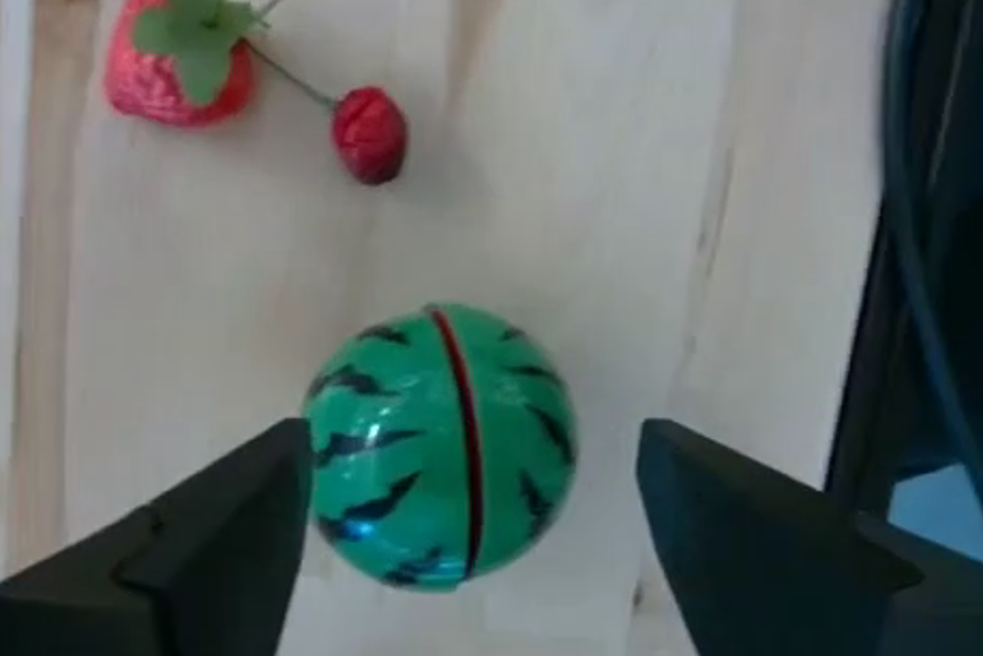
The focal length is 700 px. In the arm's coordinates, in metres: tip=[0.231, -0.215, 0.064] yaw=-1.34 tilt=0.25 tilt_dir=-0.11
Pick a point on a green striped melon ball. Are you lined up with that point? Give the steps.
Green striped melon ball: at (437, 446)
Where the gripper would land: (473, 424)
Gap right in the image ≈ -0.007 m
Gap up in the image ≈ -0.003 m
Image right, in the arm's axes = (cos(yaw), sin(yaw)) = (cos(-1.34), sin(-1.34)) = (0.229, -0.973)
Image up, in the arm's axes = (-sin(yaw), cos(yaw)) = (0.973, 0.229)
Move = gap right · image right + gap up · image up = -0.007 · (0.229, -0.973) + (-0.003) · (0.973, 0.229) = (-0.005, 0.006) m
Target = tip + move = (0.231, -0.215) + (-0.005, 0.006) = (0.226, -0.209) m
Distance to move = √((-0.005)² + 0.006²) = 0.008 m
Lined up (within 0.02 m)? 0.008 < 0.02, so yes
